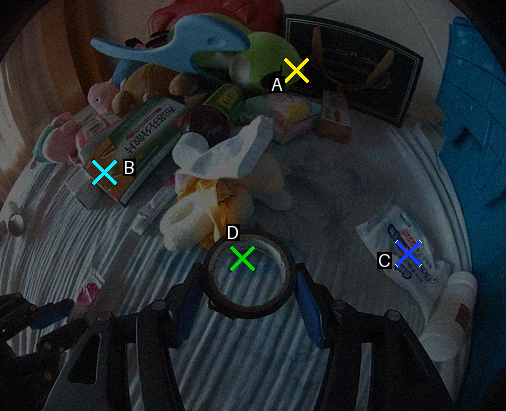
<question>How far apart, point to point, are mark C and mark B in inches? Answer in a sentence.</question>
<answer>My estimate is 12.6 in.</answer>
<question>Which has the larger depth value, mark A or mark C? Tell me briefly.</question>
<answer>Looks like mark A.</answer>
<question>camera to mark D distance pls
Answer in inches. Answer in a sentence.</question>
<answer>The depth is 5.9 in.</answer>
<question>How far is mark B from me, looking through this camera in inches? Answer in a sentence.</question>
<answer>That's 6.7 in.</answer>
